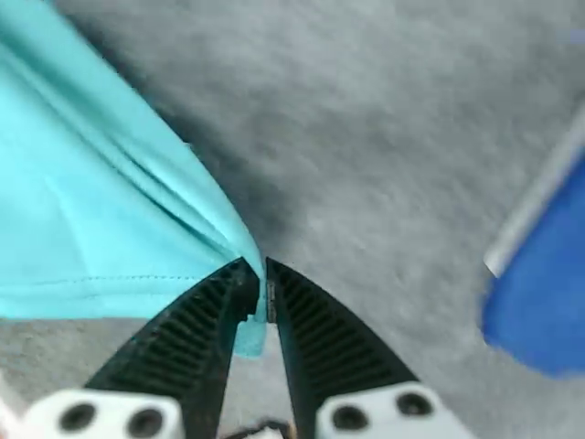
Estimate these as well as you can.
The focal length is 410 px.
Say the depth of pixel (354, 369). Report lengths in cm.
Roughly 8.9 centimetres from the viewpoint.
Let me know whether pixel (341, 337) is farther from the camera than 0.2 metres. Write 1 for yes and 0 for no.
0
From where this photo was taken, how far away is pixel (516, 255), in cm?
Roughly 16.6 centimetres.
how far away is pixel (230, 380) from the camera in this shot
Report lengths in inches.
Somewhere near 9.7 inches.
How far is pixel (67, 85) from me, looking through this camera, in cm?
The camera is 13.7 centimetres from pixel (67, 85).
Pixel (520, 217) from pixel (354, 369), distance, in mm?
It comes to 123 millimetres.
